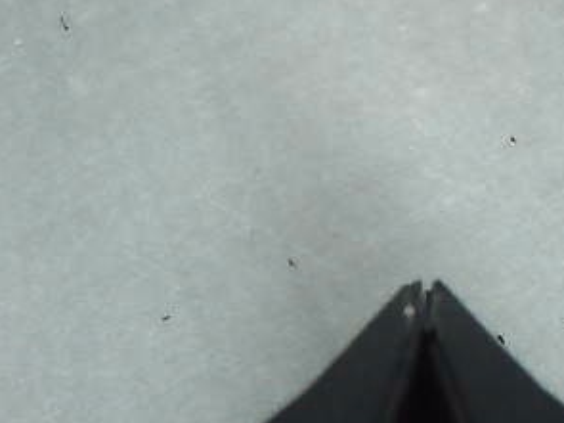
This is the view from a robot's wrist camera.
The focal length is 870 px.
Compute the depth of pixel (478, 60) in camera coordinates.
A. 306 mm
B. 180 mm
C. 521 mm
C
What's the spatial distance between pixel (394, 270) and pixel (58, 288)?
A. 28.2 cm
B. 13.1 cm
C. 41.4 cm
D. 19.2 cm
D
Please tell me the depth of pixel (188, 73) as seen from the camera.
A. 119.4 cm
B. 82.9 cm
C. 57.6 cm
C
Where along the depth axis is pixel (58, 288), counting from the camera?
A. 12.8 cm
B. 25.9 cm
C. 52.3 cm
C
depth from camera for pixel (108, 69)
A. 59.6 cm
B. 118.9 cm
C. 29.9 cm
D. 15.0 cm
A
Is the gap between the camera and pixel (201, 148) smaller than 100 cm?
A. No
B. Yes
B
